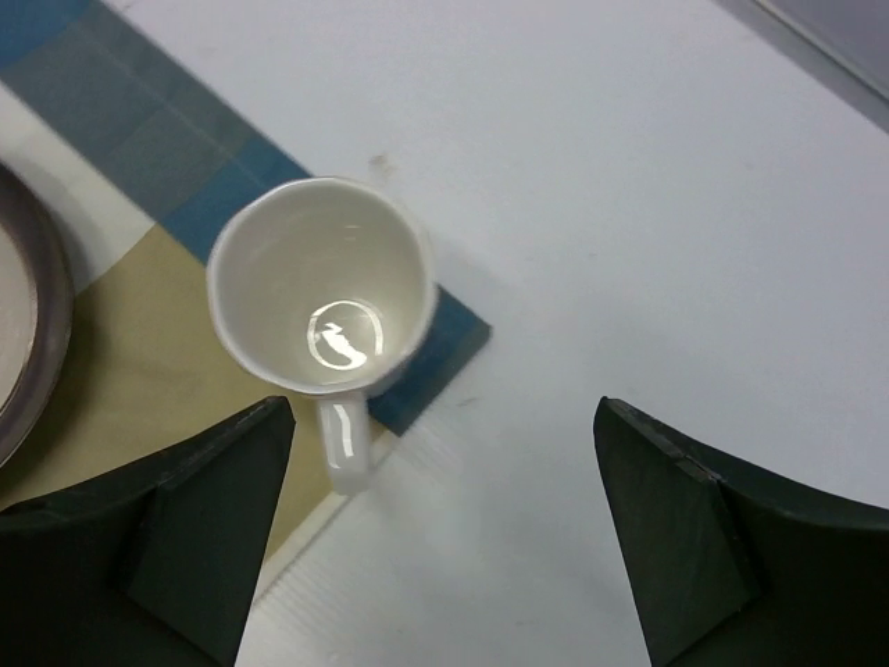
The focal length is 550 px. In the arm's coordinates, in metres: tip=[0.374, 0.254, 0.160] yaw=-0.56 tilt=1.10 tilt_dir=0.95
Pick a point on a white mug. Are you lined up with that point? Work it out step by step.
White mug: at (317, 285)
Spot straight below the gripper: (413, 436)
Gap right in the picture ≈ -0.050 m
Gap up in the picture ≈ 0.070 m
Picture right, in the arm's axes = (cos(yaw), sin(yaw)) = (cos(-0.56), sin(-0.56)) = (0.847, -0.531)
Picture up, in the arm's axes = (-sin(yaw), cos(yaw)) = (0.531, 0.847)
Move = gap right · picture right + gap up · picture up = -0.050 · (0.847, -0.531) + 0.070 · (0.531, 0.847) = (-0.005, 0.086) m
Goal = tip + move = (0.374, 0.254) + (-0.005, 0.086) = (0.369, 0.340) m
Length of the move = √((-0.005)² + 0.086²) = 0.086 m
Lined up (within 0.02 m)? 0.086 ≥ 0.02, so no
